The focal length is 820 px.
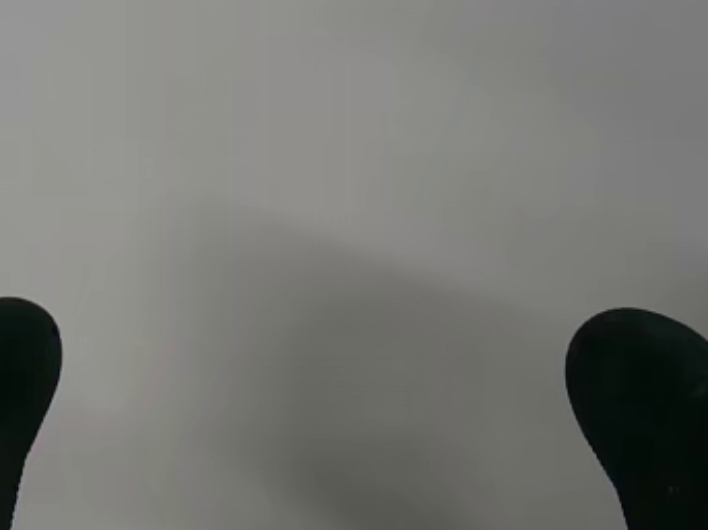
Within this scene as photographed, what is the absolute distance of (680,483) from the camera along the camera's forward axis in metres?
0.083

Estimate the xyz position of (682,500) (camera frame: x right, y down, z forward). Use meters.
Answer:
(0.032, 0.023, 0.082)

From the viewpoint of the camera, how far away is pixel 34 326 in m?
0.094

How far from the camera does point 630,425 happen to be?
0.304ft

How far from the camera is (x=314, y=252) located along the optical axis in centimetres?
13.3

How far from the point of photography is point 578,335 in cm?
10.2

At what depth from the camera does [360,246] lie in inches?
5.19

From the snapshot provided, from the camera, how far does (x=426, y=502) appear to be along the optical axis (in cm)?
10.7

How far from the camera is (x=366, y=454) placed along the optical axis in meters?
0.113

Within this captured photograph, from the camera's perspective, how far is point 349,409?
0.385 feet
